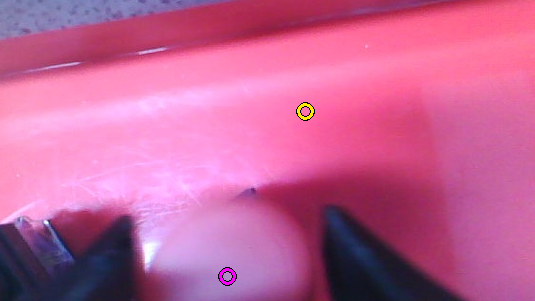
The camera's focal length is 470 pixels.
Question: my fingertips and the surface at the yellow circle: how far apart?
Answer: Roughly 0.072 m

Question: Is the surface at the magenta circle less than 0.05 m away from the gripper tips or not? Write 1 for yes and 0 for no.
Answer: 1

